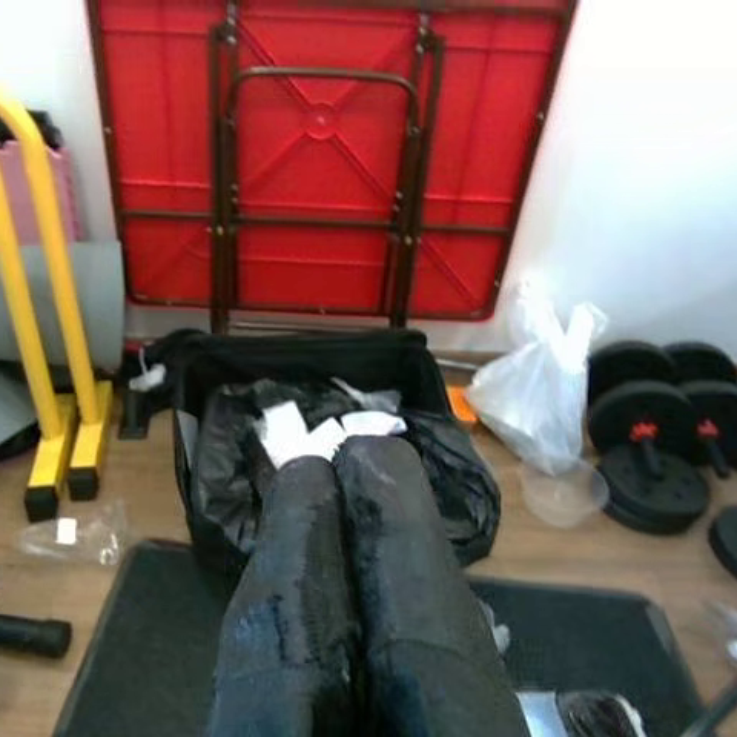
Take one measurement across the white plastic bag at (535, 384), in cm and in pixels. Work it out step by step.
True size ≈ 30.9 cm
Edge pixels: (516, 451), (556, 316)
Size in pixels = √((556 − 516)² + (451 − 316)²) = 141 px
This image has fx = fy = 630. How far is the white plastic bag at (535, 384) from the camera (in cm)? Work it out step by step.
Distance = focal length × true size ÷ size in pixels = 630 × 30.9 ÷ 141 = 138.1 cm
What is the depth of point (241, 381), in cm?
117.7
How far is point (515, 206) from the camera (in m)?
1.301
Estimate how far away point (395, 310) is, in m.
1.365
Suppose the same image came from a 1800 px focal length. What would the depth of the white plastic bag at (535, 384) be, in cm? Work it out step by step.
Distance = focal length × true size ÷ size in pixels = 1800 × 30.9 ÷ 141 = 394.5 cm
